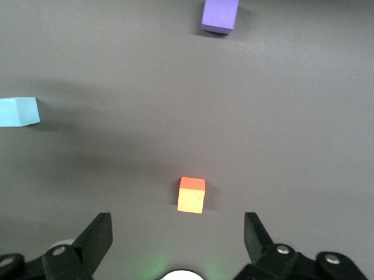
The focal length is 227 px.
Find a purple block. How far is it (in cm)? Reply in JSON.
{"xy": [220, 16], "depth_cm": 43.3}
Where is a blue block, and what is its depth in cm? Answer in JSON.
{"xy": [18, 111], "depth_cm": 49.2}
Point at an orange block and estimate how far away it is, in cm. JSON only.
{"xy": [192, 195], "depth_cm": 53.5}
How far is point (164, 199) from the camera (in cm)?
60.3
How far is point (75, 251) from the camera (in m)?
0.116
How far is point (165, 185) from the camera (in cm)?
59.2
